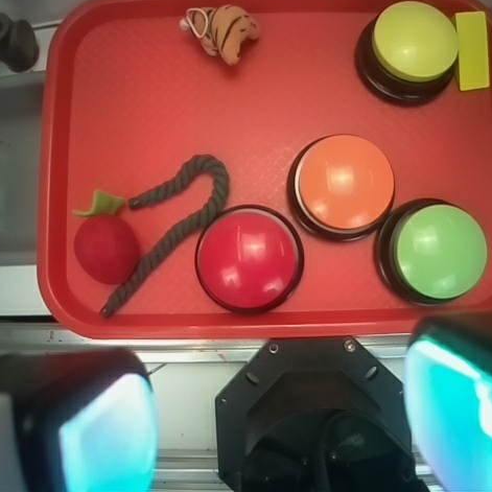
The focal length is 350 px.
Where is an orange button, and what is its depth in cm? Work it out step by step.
Location: (343, 182)
Edges: (344, 135), (344, 237)
Size in the image = 237 - 135 = 102 px
Actual size ≈ 7.8 cm
Depth = focal length · actual size / size in the image = 350 · 7.8 / 102 = 26.8 cm
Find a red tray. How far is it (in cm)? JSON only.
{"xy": [123, 117], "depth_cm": 28.8}
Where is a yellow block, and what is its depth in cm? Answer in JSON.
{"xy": [472, 49], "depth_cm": 29.2}
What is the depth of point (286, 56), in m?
0.295
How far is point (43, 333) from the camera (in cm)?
27.8
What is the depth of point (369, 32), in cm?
27.4
